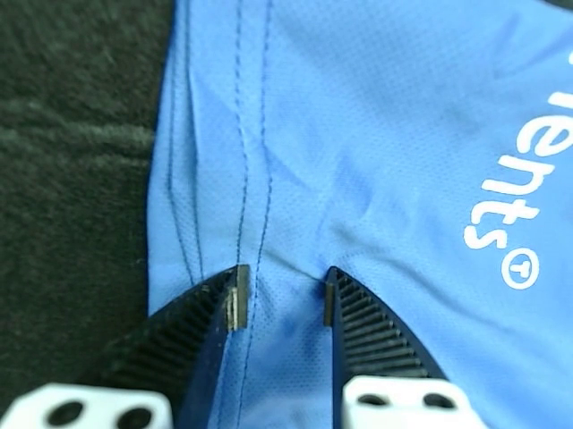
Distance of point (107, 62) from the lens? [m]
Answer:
0.111
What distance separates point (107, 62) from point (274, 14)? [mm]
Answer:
47
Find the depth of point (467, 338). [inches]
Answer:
6.1
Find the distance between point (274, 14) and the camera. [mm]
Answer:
105
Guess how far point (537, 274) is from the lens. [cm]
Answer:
14.9
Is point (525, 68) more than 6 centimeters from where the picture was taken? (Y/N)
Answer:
Y
